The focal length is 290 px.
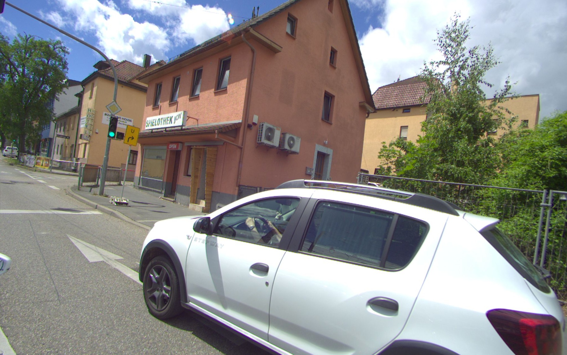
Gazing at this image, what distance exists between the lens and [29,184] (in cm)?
1387

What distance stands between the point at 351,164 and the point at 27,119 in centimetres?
3264

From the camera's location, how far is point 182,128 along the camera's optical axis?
13727mm

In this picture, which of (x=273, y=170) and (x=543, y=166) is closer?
(x=543, y=166)

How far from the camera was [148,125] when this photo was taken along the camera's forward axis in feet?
47.5

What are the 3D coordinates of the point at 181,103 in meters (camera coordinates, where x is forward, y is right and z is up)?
(14.16, -5.03, 3.83)

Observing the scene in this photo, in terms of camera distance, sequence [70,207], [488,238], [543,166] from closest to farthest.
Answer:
[488,238], [543,166], [70,207]

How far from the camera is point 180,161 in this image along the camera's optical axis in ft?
48.4

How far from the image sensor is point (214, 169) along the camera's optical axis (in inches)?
450

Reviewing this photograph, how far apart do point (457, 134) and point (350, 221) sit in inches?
303

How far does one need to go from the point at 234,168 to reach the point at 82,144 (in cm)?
2342

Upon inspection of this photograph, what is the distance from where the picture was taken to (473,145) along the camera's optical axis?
791 cm

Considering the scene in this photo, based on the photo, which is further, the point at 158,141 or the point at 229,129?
the point at 158,141

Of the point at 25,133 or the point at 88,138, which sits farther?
the point at 25,133

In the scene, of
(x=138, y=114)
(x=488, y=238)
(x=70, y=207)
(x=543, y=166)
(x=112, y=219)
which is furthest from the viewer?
(x=138, y=114)

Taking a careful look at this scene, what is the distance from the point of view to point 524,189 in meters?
5.99

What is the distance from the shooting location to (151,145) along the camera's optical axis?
52.5 ft

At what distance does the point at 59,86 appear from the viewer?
29.4 meters

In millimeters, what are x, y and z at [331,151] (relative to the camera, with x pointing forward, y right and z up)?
(14577, 2350, 1637)

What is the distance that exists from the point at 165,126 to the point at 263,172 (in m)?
5.24

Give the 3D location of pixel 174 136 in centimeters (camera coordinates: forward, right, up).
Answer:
(1270, -481, 205)

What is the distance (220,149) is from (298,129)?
3570 mm

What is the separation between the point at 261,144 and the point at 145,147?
904 cm
